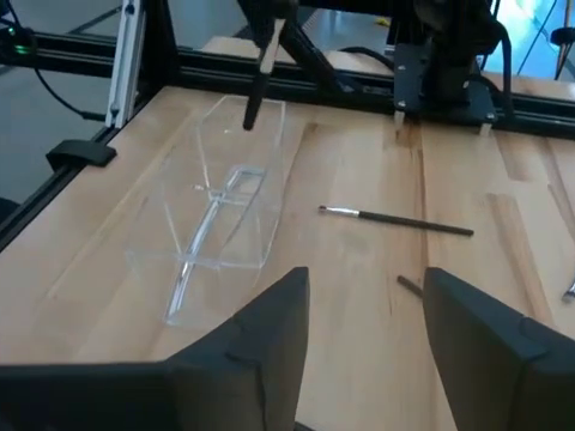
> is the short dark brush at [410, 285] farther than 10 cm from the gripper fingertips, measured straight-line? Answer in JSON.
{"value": true}
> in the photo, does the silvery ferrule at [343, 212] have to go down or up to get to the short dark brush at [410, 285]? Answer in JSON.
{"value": "down"}
